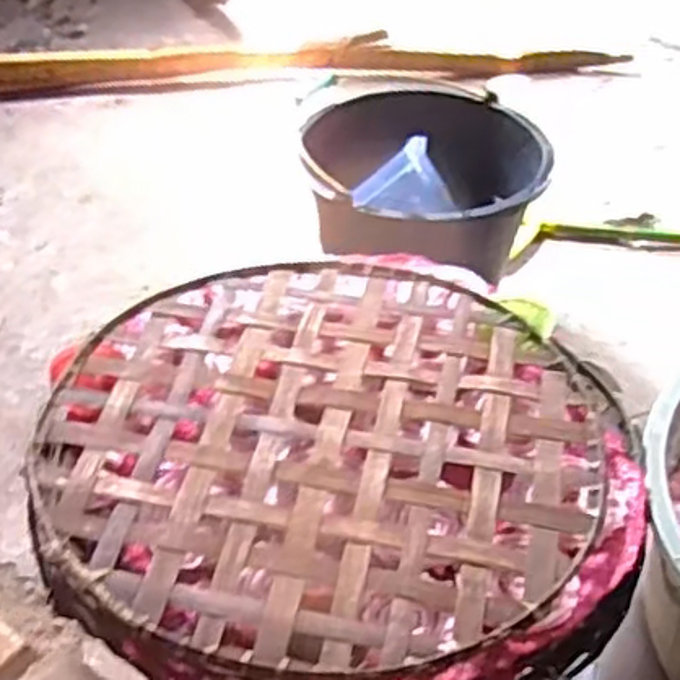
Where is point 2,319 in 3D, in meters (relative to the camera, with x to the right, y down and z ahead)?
(-0.475, -0.021, 1.368)

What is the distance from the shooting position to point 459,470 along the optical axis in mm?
638

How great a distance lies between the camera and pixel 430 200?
1324mm

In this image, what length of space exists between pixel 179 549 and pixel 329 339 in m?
0.241

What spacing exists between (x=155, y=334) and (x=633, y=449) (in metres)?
0.368

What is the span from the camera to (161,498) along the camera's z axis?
0.614m

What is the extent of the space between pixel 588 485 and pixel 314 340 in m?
0.236

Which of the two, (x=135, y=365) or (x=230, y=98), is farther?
(x=230, y=98)

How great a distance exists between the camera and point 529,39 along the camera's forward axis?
2.072m

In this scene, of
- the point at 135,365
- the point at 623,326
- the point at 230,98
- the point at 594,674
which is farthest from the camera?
the point at 230,98

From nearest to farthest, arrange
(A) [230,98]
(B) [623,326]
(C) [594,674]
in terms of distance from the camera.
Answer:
1. (C) [594,674]
2. (B) [623,326]
3. (A) [230,98]

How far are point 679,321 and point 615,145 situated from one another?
53.4 centimetres

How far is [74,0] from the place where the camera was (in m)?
2.287

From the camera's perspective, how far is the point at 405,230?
124.9cm

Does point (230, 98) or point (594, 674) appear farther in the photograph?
point (230, 98)

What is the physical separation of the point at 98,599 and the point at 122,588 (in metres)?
0.019

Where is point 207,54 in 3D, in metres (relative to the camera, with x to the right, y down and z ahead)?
(-0.264, -0.553, 2.039)

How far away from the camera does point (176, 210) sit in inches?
63.12

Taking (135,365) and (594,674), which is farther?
(594,674)

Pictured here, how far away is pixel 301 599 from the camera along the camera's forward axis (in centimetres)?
54.8

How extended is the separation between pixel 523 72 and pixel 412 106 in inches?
29.92

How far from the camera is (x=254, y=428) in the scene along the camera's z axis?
663mm

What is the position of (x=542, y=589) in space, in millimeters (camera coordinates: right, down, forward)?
(123, 152, 555)
